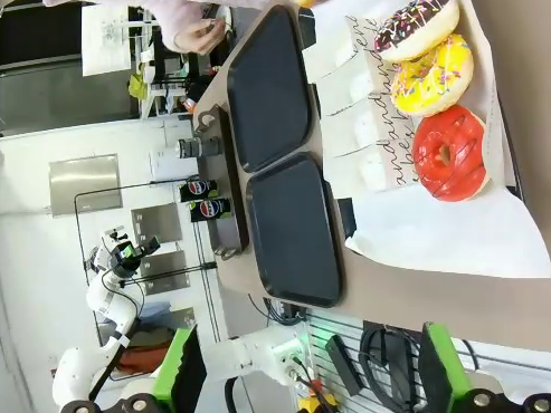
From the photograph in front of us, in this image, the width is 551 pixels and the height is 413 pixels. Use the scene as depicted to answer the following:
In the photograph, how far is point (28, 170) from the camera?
10.473ft

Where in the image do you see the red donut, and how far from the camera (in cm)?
[450, 153], 34.6 cm

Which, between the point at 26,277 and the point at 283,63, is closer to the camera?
the point at 283,63

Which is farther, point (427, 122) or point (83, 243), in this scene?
point (83, 243)

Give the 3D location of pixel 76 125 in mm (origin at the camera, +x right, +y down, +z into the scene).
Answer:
(-1870, -768, 3441)

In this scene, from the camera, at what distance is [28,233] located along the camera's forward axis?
125.05 inches

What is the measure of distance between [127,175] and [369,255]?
3382 millimetres

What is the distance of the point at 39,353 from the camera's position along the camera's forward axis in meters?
3.137

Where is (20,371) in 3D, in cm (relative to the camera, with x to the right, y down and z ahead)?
(-241.8, 150.5, 304.5)

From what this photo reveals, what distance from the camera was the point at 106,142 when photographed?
11.359 feet

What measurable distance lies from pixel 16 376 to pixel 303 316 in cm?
328.5

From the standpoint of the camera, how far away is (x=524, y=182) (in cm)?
32.5

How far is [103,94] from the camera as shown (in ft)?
11.603

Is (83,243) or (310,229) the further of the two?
(83,243)

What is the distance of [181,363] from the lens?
117mm

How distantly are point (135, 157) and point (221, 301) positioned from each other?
1541 mm

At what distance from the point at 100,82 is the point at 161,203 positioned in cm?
133.7

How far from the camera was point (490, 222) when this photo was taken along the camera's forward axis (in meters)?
0.341
